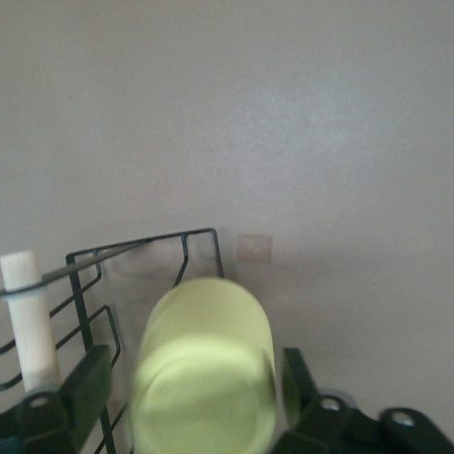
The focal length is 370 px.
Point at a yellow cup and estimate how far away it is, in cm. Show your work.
Position in the image: (202, 392)
Endpoints: (137, 366), (273, 366)
Size in the image = 273 − 137 = 136 px
Real size ≈ 4.9 cm
Distance from the camera = focal length × real size / size in the image = 370 × 4.9 / 136 = 13.3 cm
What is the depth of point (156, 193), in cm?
31.4
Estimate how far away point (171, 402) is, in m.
0.12
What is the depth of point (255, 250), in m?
0.31
